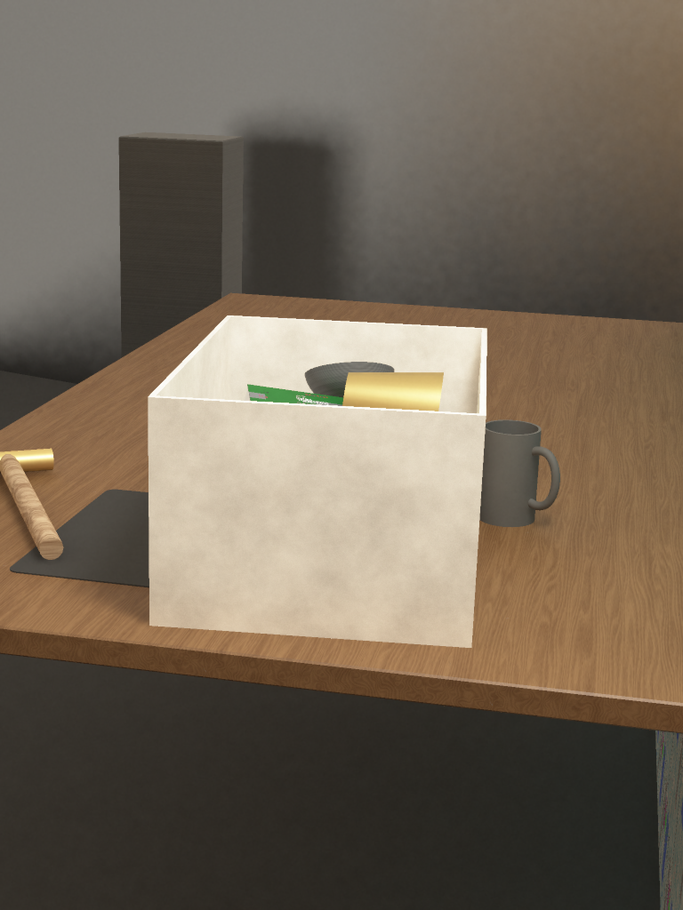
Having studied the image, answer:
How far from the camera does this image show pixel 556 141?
169.90 inches

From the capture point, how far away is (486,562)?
1.513 m

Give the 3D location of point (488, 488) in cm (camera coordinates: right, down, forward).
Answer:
(16.9, 3.8, 162.7)

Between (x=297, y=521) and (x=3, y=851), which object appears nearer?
(x=297, y=521)

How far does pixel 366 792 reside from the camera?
8.362 ft

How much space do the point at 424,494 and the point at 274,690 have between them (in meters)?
1.744

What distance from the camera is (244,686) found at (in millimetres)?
2949

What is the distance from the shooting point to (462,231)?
14.869 feet

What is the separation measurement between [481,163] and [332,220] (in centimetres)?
57.3

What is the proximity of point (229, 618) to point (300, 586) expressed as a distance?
75 mm

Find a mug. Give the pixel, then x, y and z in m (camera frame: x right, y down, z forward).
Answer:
(514, 474), at (0.196, 0.022, 1.610)

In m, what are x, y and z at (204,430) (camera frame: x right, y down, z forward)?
(-0.123, -0.022, 1.266)

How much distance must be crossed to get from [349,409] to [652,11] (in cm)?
322.5

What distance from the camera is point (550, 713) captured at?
122.7cm

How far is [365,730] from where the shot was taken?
2775mm

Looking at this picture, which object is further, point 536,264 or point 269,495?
point 536,264

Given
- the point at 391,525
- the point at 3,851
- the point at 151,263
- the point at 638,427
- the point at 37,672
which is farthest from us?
the point at 151,263

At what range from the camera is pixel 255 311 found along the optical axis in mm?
2864
